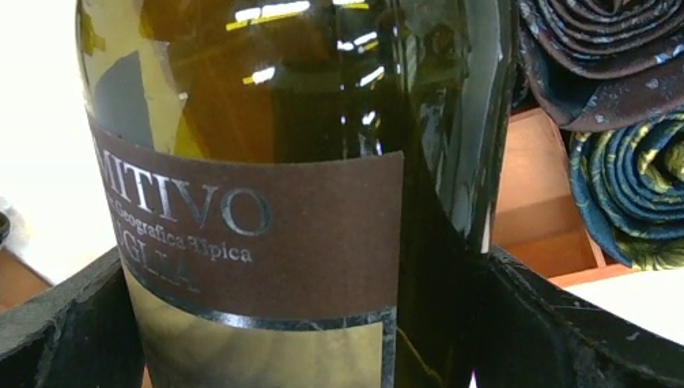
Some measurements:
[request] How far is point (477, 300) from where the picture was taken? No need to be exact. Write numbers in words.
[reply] one hundred nineteen millimetres
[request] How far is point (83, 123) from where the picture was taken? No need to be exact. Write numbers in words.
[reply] three hundred ninety millimetres
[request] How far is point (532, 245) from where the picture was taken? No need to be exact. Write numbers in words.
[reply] three hundred thirty-one millimetres
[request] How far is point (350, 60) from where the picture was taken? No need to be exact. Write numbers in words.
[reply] seventy-two millimetres
